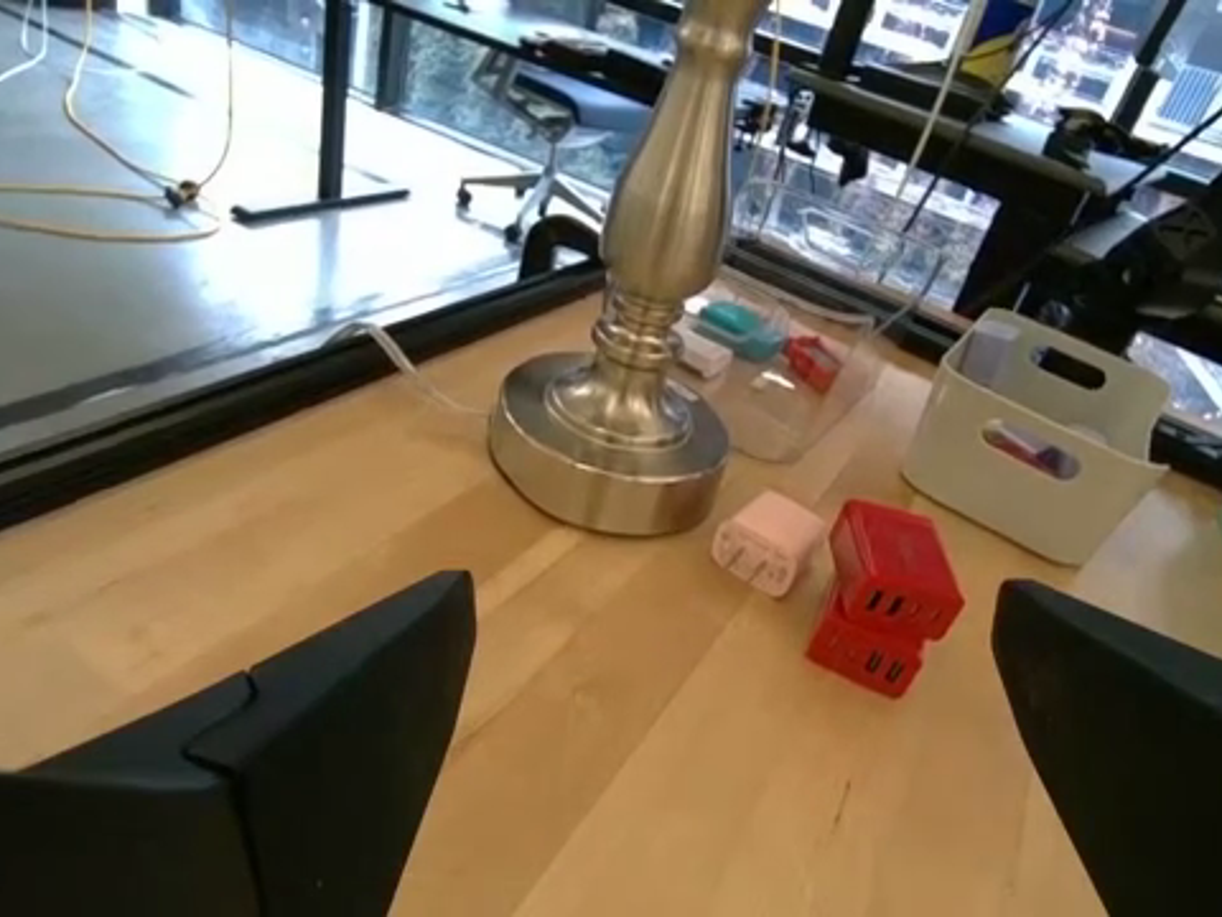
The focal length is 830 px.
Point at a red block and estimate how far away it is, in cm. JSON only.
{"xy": [905, 599], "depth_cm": 34.3}
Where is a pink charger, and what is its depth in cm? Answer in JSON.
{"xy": [767, 536], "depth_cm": 39.5}
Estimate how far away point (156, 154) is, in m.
2.980
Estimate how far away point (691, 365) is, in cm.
58.4
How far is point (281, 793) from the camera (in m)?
0.064
